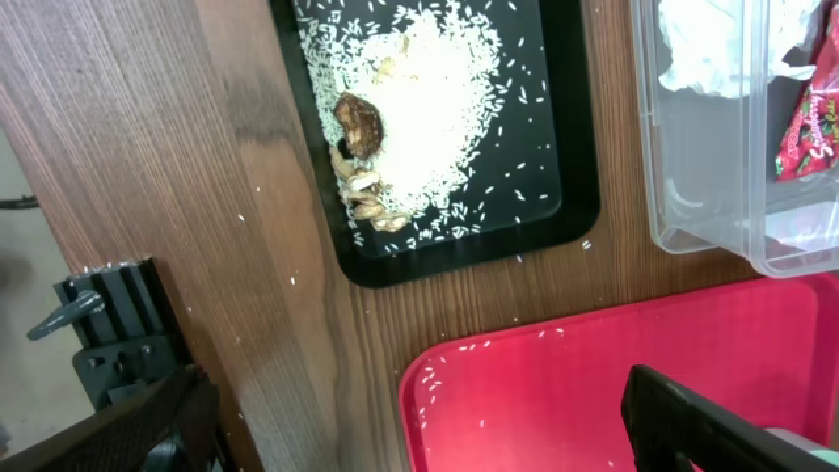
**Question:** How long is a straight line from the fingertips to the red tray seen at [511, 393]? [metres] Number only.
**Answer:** 0.315

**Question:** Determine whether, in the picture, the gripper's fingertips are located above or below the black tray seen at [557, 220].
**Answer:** below

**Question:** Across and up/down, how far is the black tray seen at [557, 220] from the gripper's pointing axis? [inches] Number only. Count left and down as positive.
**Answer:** [-4.3, 2.6]

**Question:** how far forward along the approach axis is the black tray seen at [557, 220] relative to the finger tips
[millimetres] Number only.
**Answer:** 240

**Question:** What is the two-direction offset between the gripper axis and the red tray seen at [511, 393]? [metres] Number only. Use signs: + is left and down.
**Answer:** [-0.082, 0.221]

